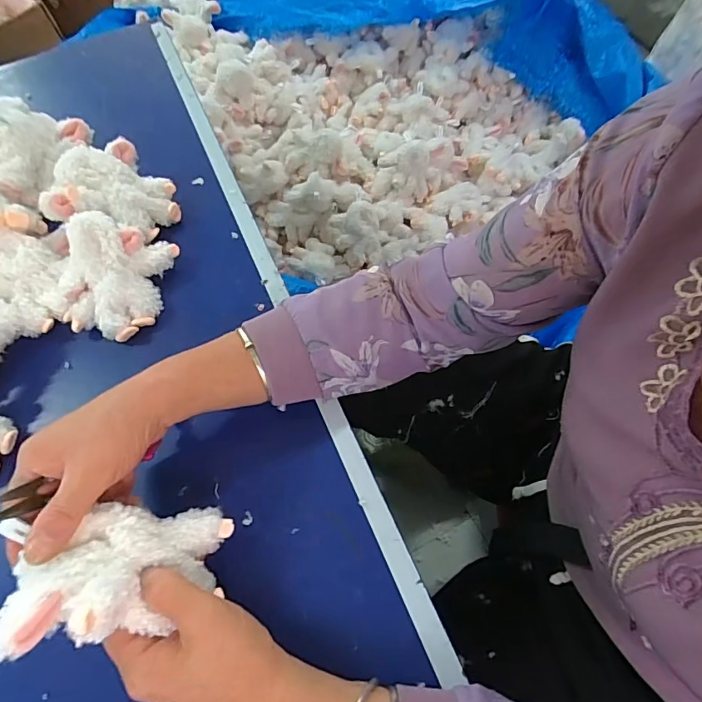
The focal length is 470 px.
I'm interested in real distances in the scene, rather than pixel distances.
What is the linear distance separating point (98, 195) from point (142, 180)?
4.7 cm

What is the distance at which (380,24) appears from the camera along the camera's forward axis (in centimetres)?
112.3

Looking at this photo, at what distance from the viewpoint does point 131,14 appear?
1.158 meters

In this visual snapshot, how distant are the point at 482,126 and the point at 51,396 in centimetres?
109.1

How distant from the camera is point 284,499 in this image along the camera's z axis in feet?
1.308

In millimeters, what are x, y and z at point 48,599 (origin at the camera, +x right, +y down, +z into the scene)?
(-169, 139, 262)

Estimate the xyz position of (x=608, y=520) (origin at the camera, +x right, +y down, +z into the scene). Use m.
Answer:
(0.171, 0.113, 0.311)

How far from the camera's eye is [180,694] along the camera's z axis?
0.275 metres

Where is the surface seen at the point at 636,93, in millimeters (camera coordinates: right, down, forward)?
(639, -575, 1043)

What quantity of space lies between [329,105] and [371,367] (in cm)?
96.9

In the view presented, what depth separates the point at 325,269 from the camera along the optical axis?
0.973 m

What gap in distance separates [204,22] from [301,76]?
9.78 inches

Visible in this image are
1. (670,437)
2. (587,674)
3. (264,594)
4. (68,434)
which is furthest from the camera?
(587,674)

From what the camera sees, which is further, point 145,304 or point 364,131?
point 364,131

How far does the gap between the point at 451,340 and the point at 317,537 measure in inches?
7.73

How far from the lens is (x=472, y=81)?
112.6 centimetres

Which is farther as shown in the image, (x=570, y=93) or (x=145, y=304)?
(x=570, y=93)

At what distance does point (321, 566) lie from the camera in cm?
37.3

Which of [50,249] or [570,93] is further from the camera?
[570,93]

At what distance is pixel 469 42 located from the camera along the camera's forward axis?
1136 mm

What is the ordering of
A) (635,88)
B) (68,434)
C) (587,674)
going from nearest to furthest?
(68,434) < (587,674) < (635,88)

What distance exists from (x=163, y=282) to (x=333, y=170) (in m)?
0.651

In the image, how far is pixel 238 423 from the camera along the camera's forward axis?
43.1 centimetres
